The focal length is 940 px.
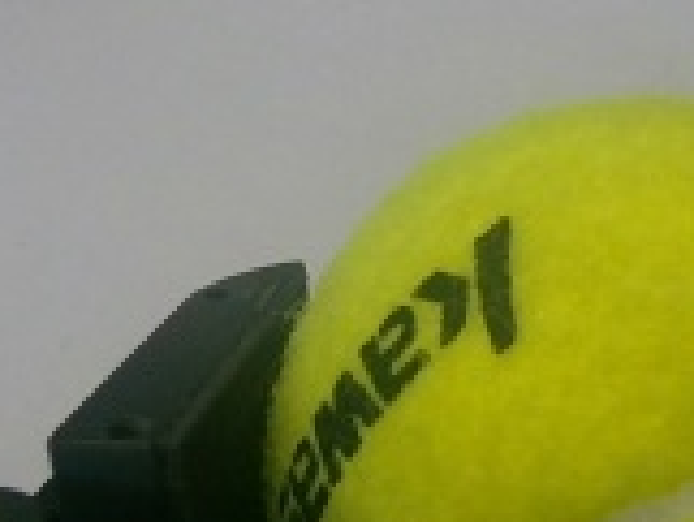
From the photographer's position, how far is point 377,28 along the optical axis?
0.265 meters

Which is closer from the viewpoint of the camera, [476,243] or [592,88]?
[476,243]

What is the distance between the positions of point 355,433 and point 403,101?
0.613 ft

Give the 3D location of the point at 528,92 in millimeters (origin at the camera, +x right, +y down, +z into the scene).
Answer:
(46, -43, 238)

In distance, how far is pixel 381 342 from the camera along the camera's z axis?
7.1 cm

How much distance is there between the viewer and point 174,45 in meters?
0.286

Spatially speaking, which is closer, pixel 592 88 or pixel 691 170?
pixel 691 170

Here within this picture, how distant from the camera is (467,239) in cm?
7.0

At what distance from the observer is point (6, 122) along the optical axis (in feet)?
0.951

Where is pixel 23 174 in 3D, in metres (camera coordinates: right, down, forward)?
(-0.083, -0.022, 0.278)

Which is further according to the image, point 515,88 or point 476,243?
point 515,88

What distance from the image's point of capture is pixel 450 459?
6.4 cm

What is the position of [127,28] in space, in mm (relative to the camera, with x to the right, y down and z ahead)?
(-60, -66, 295)

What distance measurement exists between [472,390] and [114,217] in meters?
0.208

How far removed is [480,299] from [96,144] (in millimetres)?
224

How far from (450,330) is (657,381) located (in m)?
0.016

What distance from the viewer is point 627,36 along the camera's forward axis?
0.776 feet

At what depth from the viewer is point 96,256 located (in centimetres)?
25.5

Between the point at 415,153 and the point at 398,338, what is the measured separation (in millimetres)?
173

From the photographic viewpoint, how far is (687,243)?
0.207 feet
